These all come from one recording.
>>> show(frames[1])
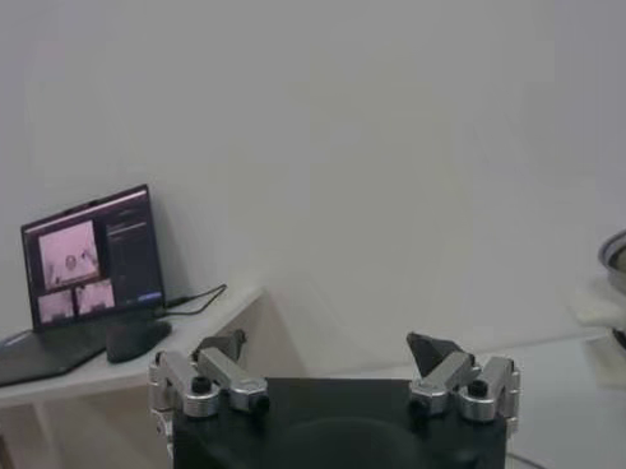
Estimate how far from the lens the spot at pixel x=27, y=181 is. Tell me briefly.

Looks like 96 centimetres.

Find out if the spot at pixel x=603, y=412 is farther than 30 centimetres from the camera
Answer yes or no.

yes

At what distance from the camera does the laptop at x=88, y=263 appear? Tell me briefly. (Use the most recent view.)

Around 89 centimetres.

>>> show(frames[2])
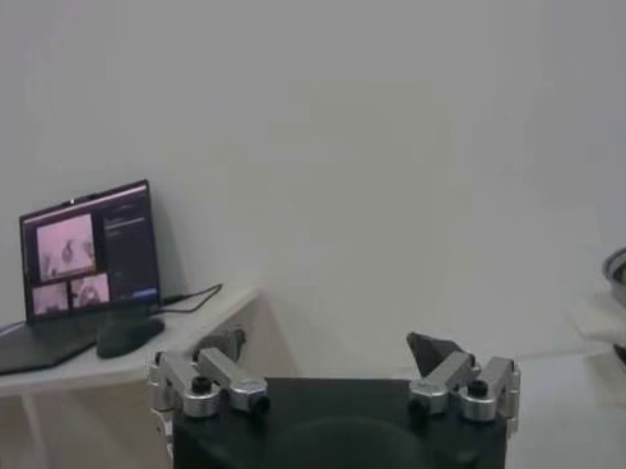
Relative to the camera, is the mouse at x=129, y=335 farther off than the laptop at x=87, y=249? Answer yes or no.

no

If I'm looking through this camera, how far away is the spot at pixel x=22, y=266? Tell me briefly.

It's roughly 99 centimetres from the lens.

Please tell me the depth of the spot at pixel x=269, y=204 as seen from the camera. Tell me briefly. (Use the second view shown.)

It's 79 centimetres away.

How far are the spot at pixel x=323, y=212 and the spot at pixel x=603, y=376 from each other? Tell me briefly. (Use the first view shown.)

Close to 50 centimetres.

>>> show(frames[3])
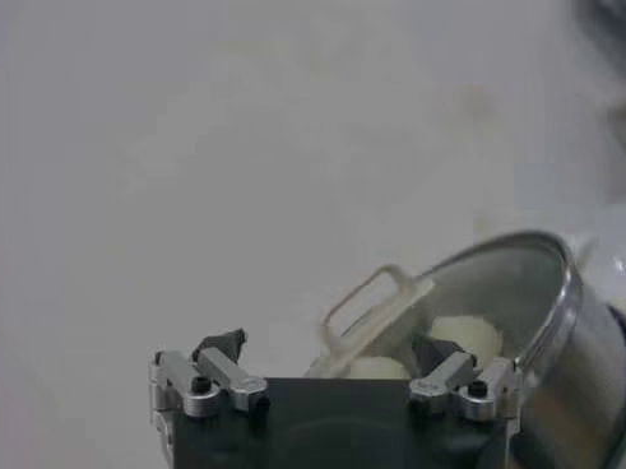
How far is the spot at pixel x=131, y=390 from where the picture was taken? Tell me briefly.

Maybe 63 centimetres.

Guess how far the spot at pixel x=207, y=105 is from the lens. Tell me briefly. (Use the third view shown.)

It's roughly 72 centimetres from the lens.

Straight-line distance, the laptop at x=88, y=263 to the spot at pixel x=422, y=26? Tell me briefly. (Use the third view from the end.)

Somewhere around 80 centimetres.

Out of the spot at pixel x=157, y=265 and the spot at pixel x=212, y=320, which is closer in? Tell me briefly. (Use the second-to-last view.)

I'd say the spot at pixel x=212, y=320.

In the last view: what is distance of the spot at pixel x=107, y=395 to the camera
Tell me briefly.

About 62 centimetres from the camera.

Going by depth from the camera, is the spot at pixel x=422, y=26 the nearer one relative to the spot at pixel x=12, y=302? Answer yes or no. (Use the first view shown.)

yes

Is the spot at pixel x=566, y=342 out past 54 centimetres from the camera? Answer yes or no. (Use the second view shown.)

yes

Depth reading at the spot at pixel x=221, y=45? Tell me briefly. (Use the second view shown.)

It's 78 centimetres away.

